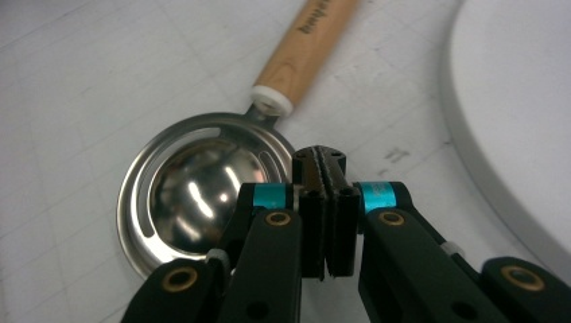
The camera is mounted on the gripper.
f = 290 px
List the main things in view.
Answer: Gripper, metal utensil, white round object, pale surface
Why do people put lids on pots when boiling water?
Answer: A lid traps heat so the water boils faster.
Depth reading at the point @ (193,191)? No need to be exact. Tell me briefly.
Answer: 5 inches or so.
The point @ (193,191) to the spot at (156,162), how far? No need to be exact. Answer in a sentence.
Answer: I'd say 1 inch.
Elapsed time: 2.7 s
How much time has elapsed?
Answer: 2.7 s
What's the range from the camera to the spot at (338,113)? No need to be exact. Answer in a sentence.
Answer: I'd say 5 inches.
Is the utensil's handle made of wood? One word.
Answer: Yes
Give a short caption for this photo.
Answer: Gripper above a metal strainer
